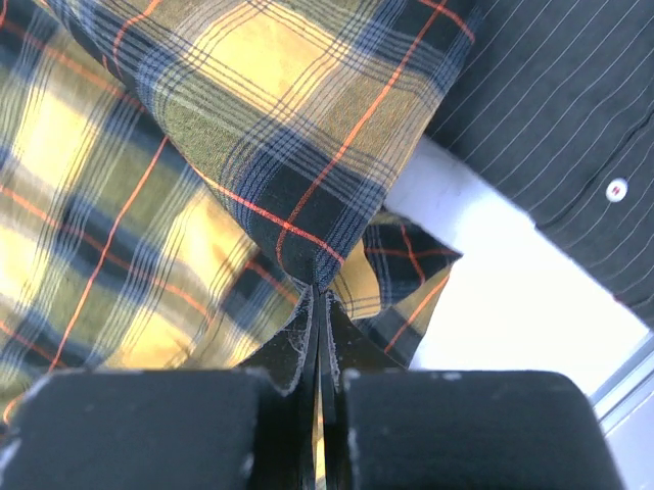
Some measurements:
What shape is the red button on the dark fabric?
It's round, but white, not red

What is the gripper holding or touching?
The gripper is pinching a fold of plaid cloth.

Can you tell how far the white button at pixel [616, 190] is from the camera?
About 220 mm

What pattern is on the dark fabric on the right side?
Thin, light pinstripes

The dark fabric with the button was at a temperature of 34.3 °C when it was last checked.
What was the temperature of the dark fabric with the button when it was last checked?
It was 34.3 °C when it was last checked.

